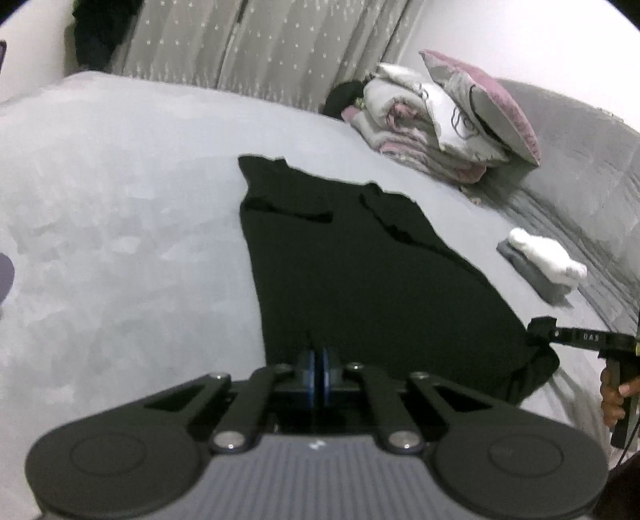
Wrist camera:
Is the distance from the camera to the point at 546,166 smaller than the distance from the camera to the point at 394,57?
yes
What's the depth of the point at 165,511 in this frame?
1.3 inches
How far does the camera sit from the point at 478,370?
9.5 inches
